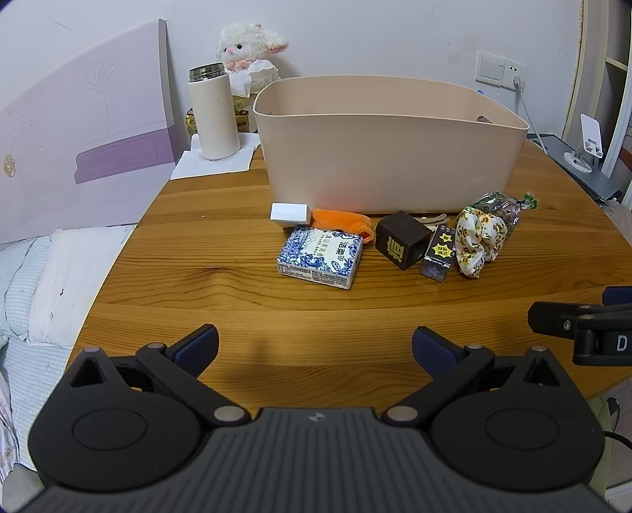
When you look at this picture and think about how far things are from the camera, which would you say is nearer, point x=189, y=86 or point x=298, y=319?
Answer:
point x=298, y=319
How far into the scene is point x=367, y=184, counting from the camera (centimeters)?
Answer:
27.7 cm
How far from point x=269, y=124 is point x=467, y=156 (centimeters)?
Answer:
18.9 cm
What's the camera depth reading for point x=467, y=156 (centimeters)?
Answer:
24.9 cm
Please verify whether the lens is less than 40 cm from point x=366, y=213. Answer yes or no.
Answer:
yes
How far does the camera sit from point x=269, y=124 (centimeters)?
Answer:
23.5 cm
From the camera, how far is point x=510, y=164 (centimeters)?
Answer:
25.7 cm
